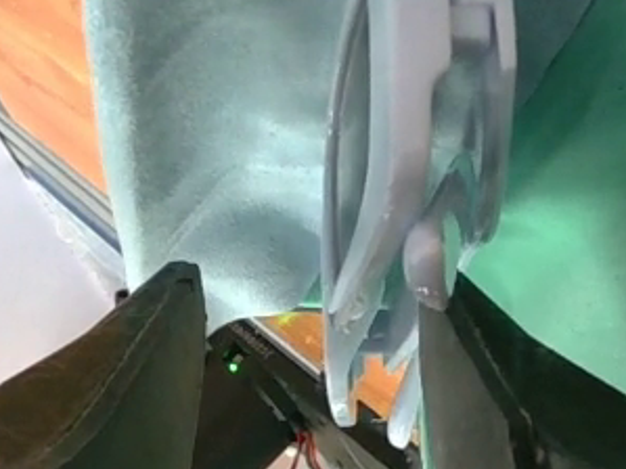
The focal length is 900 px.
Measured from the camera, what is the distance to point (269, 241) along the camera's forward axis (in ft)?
0.615

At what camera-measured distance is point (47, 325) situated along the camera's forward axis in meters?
0.762

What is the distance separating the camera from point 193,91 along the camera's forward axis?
131 mm

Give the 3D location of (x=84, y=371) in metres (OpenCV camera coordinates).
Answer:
(-0.024, 0.014, 0.096)

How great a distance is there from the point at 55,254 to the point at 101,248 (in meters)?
0.150

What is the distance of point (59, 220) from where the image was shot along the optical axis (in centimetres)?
68.3

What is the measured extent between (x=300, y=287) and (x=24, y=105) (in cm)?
35.1

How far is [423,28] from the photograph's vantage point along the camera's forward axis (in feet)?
0.298

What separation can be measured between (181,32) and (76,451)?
0.061m

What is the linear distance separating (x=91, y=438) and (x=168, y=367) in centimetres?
3.2

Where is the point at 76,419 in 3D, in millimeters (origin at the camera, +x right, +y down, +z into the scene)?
(-21, 17, 82)

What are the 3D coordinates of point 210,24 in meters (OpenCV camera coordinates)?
(-0.014, -0.028, 0.118)

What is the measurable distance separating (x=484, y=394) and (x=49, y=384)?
0.044m

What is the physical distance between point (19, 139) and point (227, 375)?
0.256 metres

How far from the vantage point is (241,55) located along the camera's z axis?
0.129 meters

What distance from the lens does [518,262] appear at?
0.164 metres

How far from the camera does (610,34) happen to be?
112 mm

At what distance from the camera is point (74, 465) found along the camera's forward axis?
7.0cm
